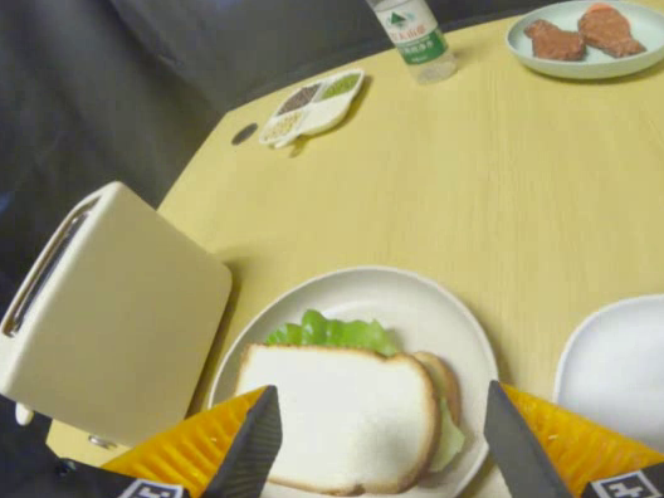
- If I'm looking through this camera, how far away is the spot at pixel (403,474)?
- About 181mm.
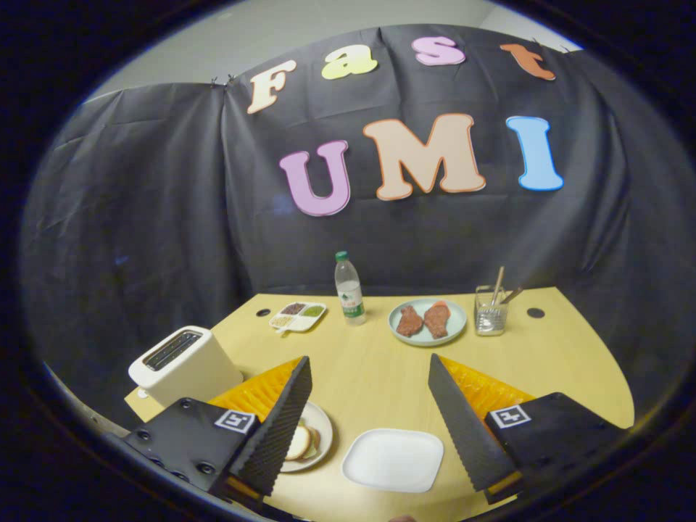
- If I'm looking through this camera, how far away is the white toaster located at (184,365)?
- About 303mm.
